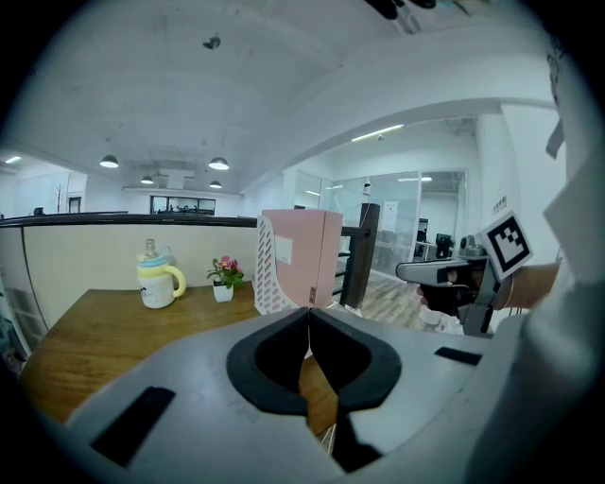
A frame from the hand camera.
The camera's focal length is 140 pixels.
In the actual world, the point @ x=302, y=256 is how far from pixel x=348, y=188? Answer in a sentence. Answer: The distance from the point @ x=302, y=256 to pixel x=348, y=188 is 3.76m.
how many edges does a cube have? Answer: 12 edges
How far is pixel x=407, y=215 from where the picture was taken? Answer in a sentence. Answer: The distance between the camera and pixel x=407, y=215 comes out to 2.49m.
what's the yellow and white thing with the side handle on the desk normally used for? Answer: It looks like a bottle or cup, normally used for holding and drinking liquids.
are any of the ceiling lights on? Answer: yes, several are lit
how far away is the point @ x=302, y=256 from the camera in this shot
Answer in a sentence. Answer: The range from the camera to the point @ x=302, y=256 is 0.27m.
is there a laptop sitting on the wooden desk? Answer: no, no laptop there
